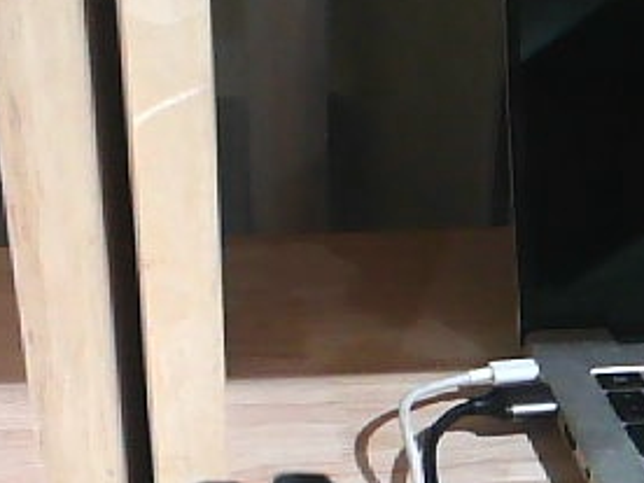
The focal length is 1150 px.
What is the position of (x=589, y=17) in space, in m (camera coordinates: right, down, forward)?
(0.102, -0.086, 0.453)

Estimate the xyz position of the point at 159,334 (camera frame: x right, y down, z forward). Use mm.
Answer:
(-35, 20, 247)

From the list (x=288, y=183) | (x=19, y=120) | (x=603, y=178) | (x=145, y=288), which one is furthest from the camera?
(x=288, y=183)

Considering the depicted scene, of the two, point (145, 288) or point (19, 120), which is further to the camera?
point (145, 288)

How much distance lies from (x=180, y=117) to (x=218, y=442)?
7.9cm

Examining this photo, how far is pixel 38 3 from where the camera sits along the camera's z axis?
0.695 ft

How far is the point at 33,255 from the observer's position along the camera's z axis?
231 mm

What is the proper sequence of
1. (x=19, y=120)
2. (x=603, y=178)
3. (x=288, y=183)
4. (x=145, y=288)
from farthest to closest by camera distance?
(x=288, y=183), (x=603, y=178), (x=145, y=288), (x=19, y=120)

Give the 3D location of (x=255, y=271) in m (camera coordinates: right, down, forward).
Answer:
(-0.031, 0.014, 0.536)

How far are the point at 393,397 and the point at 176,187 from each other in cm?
22.3

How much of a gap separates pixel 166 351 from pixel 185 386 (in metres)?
0.010

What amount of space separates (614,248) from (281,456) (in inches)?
6.13

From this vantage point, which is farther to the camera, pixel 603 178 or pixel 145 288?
pixel 603 178

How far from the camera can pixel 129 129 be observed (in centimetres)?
22.7

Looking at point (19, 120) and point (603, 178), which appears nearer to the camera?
point (19, 120)

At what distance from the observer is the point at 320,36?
0.606 m

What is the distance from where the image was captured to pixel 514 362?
43.2 centimetres

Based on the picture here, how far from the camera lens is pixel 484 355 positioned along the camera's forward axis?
0.465m

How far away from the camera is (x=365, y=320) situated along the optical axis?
1.613ft

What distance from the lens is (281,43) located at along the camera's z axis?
0.604 metres

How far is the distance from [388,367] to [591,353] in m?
0.077

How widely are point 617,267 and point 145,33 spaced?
0.283 meters

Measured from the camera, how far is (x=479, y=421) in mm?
424
